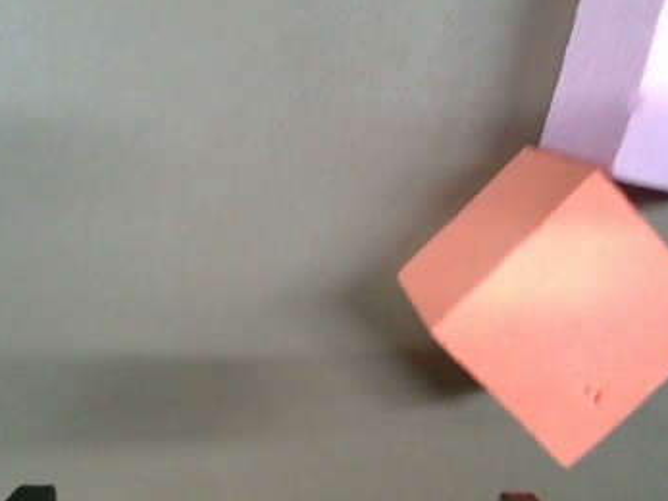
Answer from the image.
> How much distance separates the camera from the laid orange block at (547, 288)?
About 7.8 in.
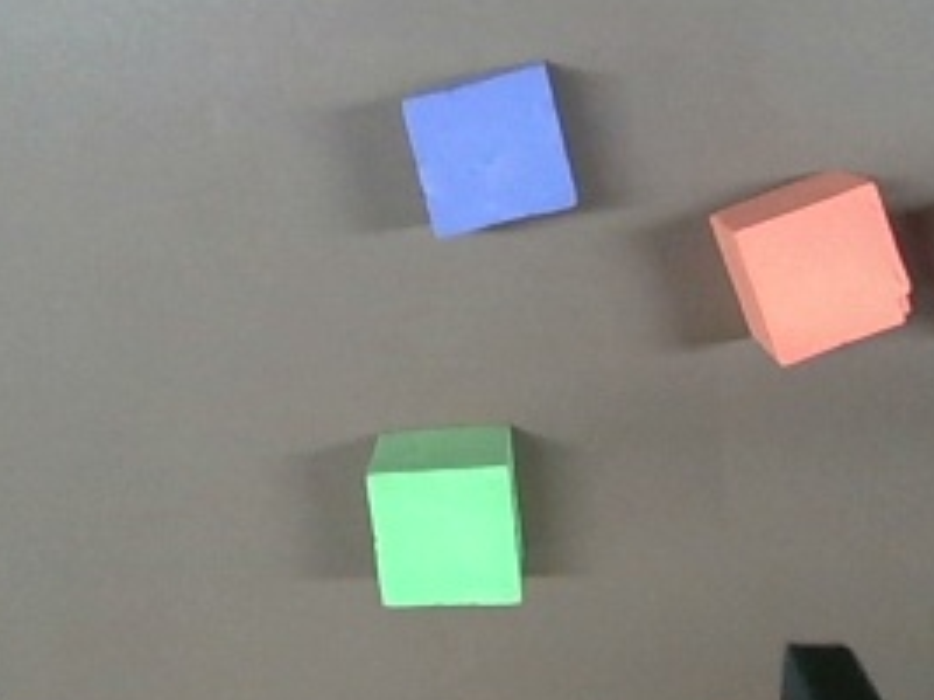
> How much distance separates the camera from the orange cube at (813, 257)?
About 21.4 in.
